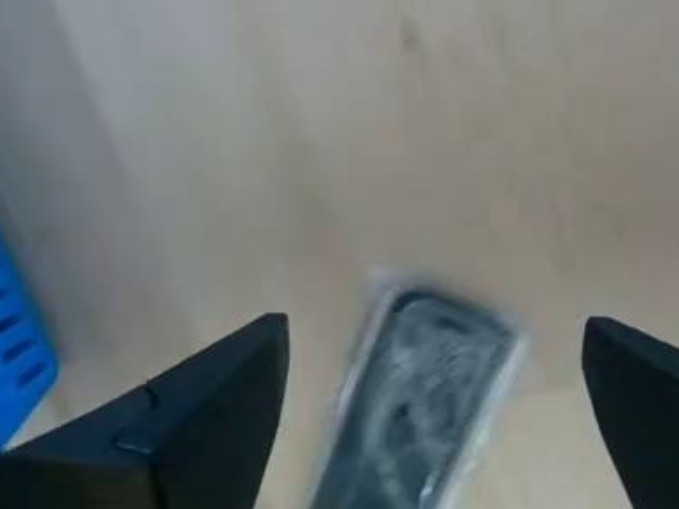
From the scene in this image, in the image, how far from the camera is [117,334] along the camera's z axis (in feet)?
0.514

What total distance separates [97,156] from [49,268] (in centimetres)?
3.5

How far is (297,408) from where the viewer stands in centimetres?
15.1

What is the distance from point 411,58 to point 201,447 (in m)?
0.086

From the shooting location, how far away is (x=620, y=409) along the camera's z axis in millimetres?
89

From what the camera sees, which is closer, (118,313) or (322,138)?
(322,138)

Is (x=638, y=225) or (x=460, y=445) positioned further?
(x=460, y=445)

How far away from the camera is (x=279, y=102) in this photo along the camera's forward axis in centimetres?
12.8

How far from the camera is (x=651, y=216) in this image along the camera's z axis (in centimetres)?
11.7

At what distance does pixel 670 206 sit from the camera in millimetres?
116

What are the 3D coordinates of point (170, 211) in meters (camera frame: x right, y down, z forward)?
(-0.040, -0.010, 0.142)

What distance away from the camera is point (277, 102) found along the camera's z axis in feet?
0.421

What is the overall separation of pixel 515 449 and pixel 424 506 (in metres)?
0.030

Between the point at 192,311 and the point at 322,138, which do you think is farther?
the point at 192,311

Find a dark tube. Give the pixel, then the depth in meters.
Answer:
(411, 413), 0.144 meters

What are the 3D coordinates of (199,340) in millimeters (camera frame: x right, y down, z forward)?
(-36, 22, 152)

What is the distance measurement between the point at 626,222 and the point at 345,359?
7.2cm

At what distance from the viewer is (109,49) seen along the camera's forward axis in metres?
0.134
